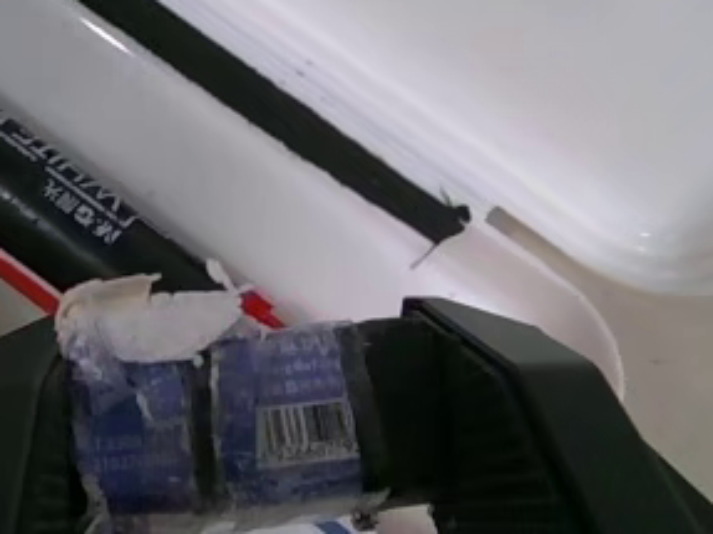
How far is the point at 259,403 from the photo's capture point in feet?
0.281

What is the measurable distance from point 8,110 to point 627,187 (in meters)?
0.099

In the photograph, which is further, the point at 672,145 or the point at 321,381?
the point at 672,145

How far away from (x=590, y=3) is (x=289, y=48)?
0.150 feet

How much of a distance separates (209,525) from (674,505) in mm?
37

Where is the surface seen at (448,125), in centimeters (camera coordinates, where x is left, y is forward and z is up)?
(-1.4, 16.0, 2.2)

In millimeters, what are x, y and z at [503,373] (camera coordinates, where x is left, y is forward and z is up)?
(-11, 81, -8)

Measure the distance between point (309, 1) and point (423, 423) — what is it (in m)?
0.087

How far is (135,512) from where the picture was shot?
0.082 m

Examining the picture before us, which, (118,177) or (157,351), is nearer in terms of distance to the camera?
(157,351)

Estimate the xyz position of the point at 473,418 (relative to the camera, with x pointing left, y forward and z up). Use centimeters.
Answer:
(-0.9, 8.4, -1.3)

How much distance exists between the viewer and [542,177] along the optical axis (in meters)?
0.160

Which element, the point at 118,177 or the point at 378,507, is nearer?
the point at 378,507

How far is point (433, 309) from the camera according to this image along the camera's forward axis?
0.096m

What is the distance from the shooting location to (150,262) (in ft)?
0.483

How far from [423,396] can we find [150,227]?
7.6 cm

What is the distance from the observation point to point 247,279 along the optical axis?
0.161m

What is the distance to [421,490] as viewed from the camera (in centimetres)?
9.0

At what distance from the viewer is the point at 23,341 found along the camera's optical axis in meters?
0.085

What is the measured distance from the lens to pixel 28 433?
0.070m
